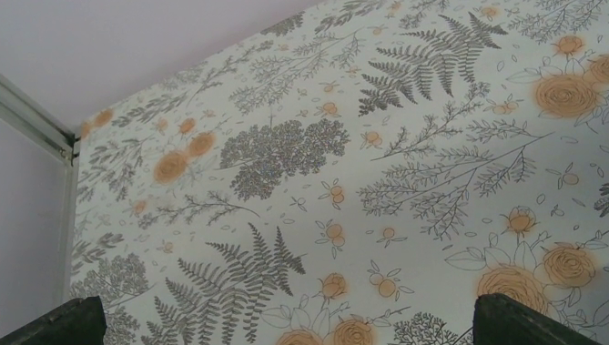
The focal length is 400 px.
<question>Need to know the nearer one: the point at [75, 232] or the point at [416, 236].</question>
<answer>The point at [416, 236]</answer>
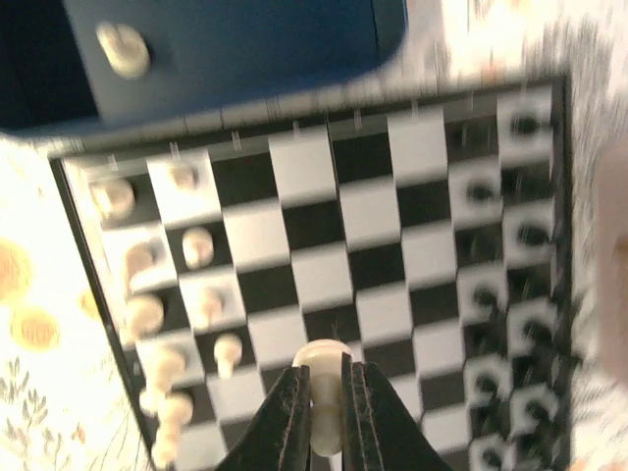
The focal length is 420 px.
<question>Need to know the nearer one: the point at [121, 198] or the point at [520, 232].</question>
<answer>The point at [121, 198]</answer>
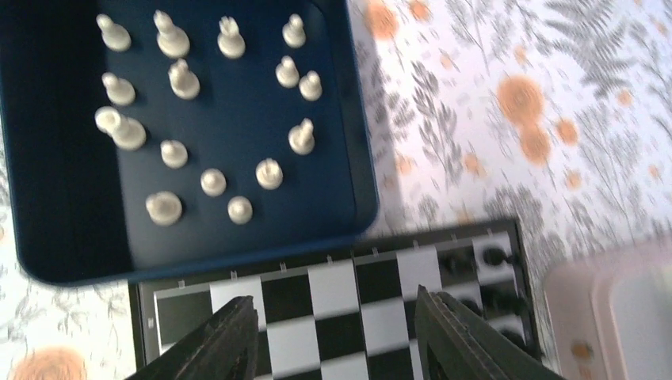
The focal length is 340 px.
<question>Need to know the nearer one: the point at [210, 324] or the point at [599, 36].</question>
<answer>The point at [210, 324]</answer>
